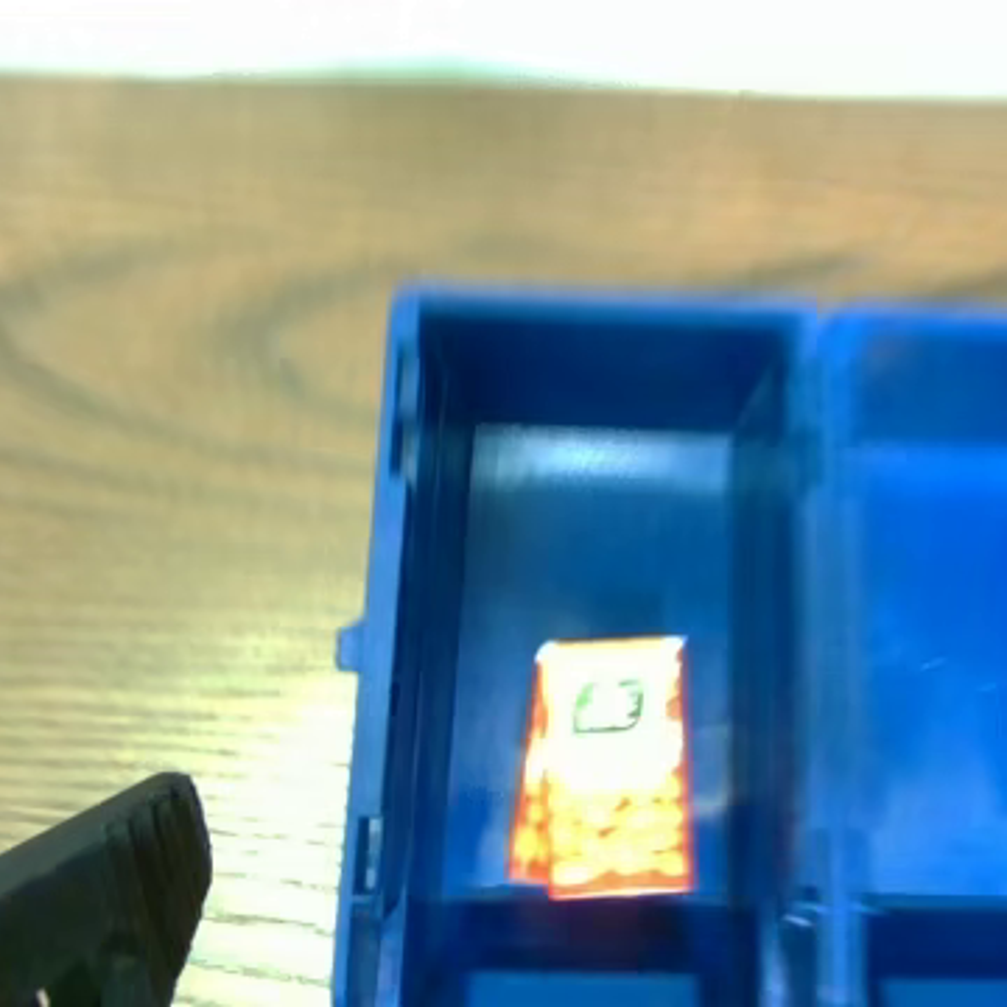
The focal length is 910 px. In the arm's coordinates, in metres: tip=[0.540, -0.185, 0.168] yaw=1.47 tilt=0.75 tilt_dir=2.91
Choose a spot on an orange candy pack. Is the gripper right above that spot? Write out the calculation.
Orange candy pack: pixel (613, 762)
Where the gripper would land: (584, 797)
Offset right in the picture ≈ 0.006 m
Offset up in the picture ≈ 0.008 m
Picture right, in the arm's axes = (cos(yaw), sin(yaw)) = (cos(1.47), sin(1.47)) = (0.101, 0.995)
Picture up, in the arm's axes = (-sin(yaw), cos(yaw)) = (-0.995, 0.101)
Move = offset right × picture right + offset up × picture up = 0.006 × (0.101, 0.995) + 0.008 × (-0.995, 0.101) = (-0.007, 0.007) m
Target = tip + move = (0.540, -0.185) + (-0.007, 0.007) = (0.533, -0.178) m
Length of the move = √((-0.007)² + 0.007²) = 0.010 m
Lined up (within 0.02 m)? 0.010 < 0.02, so yes
